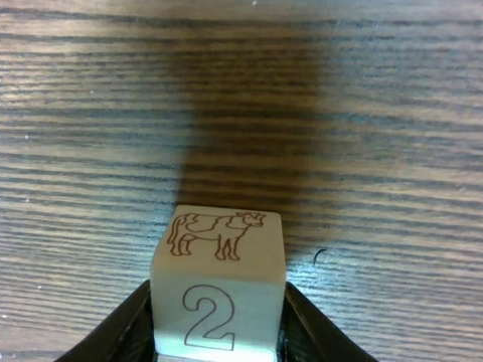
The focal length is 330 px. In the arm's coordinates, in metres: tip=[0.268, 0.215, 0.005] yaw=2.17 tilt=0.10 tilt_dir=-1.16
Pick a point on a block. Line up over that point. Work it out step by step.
Block: pixel (219, 256)
Going straight down, the gripper lands at: (214, 299)
Offset right in the image ≈ 0.002 m
Offset up in the image ≈ 0.023 m
Image right, in the arm's axes = (cos(yaw), sin(yaw)) = (cos(2.17), sin(2.17)) = (-0.564, 0.826)
Image up, in the arm's axes = (-sin(yaw), cos(yaw)) = (-0.826, -0.564)
Move = offset right × image right + offset up × image up = 0.002 × (-0.564, 0.826) + 0.023 × (-0.826, -0.564) = (-0.020, -0.011) m
Goal = tip + move = (0.268, 0.215) + (-0.020, -0.011) = (0.248, 0.204) m
Length of the move = √((-0.020)² + (-0.011)²) = 0.023 m
Lined up before the move (within 0.02 m)? 0.023 ≥ 0.02, so no
